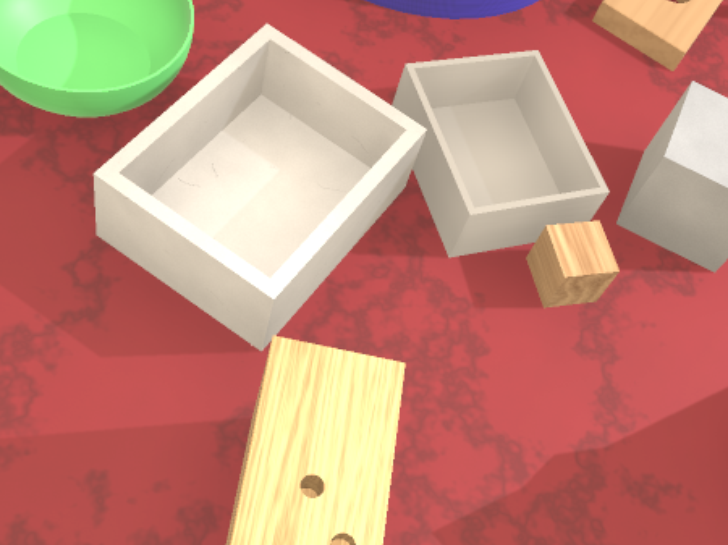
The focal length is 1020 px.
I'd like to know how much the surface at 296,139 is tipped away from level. 0°
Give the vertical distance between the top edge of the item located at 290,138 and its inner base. 3.6 centimetres
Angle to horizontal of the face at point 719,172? 1°
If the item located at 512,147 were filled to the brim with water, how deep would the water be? 3.1 centimetres
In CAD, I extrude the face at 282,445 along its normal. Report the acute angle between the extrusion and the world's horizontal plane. 90°
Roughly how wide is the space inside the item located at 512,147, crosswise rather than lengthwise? 6.2 centimetres
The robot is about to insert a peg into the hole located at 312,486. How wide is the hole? 0.8 centimetres
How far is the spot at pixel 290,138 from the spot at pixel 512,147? 10.8 centimetres
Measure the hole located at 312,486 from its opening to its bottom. 1.2 centimetres
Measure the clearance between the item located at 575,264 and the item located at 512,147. 0.7 centimetres
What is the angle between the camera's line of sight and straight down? 34°
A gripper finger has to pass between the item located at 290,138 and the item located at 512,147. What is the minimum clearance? 0.7 centimetres
